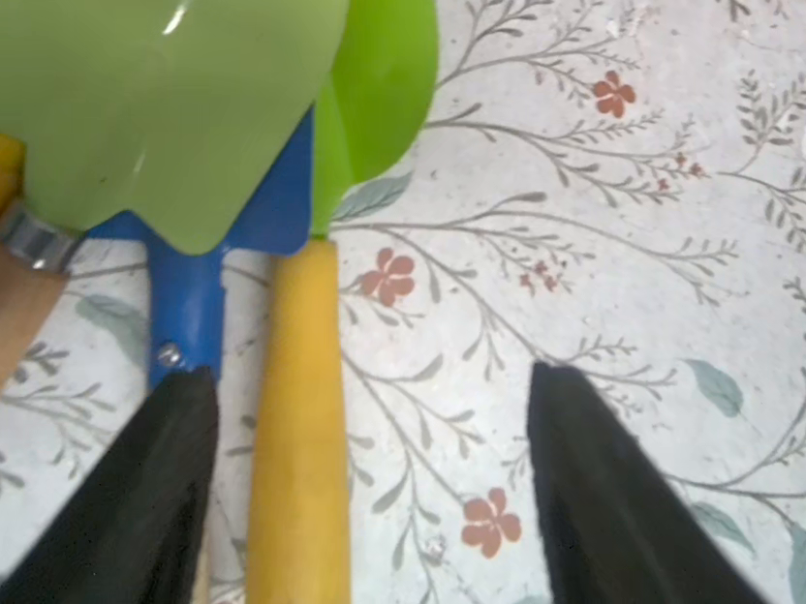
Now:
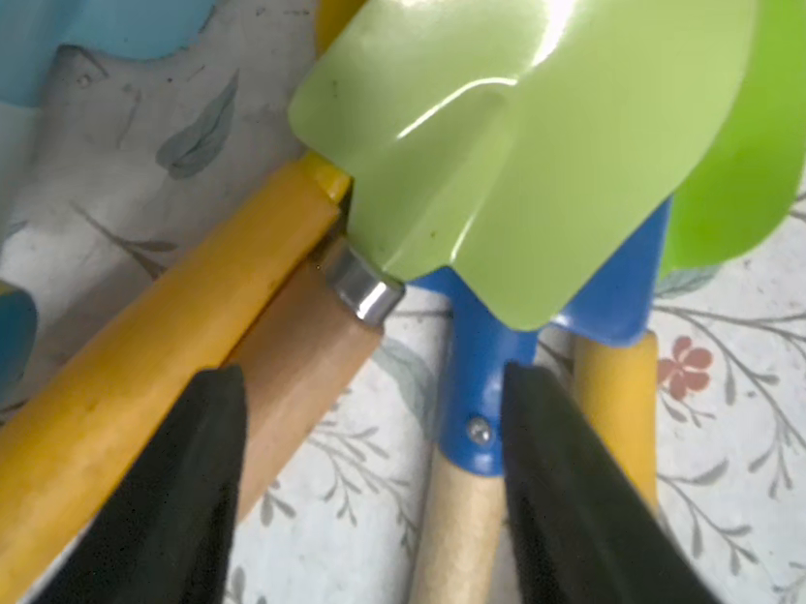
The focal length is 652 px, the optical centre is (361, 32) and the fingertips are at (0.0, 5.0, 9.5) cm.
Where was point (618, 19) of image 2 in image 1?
out of view
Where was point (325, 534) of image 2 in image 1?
[58, 497]
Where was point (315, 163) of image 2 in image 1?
out of view
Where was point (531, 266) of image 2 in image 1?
[195, 196]
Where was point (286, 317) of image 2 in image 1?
out of view
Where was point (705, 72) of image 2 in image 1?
[314, 1]
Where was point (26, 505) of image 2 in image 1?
out of view
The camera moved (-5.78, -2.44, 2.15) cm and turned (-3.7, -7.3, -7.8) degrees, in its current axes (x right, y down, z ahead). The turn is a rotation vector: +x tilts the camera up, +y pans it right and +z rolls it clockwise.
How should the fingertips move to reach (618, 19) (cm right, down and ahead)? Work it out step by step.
Match in image 1: out of view, so can't triangulate
Estimated depth ~ 12.7 cm
Right of the camera = (x - centre x) * depth / focal length = (618 - 361) * 12.7 / 652 = 5.0 cm
Down from the camera = (y - centre y) * depth / focal length = (19 - 32) * 12.7 / 652 = -0.3 cm
From the fingertips = (right, down, depth) - fingertips = (5.0, -0.3, 12.7) - (0.0, 5.0, 9.5) = (5.0, -5.3, 3.2) cm
Between the fingers? no
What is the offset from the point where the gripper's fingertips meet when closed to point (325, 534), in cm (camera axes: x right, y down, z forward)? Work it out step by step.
Match in image 1: (58, 497)
Lens distortion: small
With the camera's turn undone = (58, 497) rotated by (3.7, 7.3, 7.8) degrees = (112, 379)
Parallax in x = 112 - 325 = -213 px
Pixels from centre = 112 - 361 = -249 px
Depth = (focal length * move right - pixels from centre * move ahead) / parallax = (652 * (-5.78) - (-249) * 2.15) / (-213) = (-3768.56 - (-535.35)) / (-213) = -3233.21 / (-213) = 15.2 cm
Right of the camera ~ -0.8 cm
Down from the camera ~ 11.0 cm
From the fingertips = (right, down, depth) - fingertips = (-0.8, 11.0, 15.2) - (0.0, 5.0, 9.5) = (-0.8, 6.0, 5.7) cm
Between the fingers? no
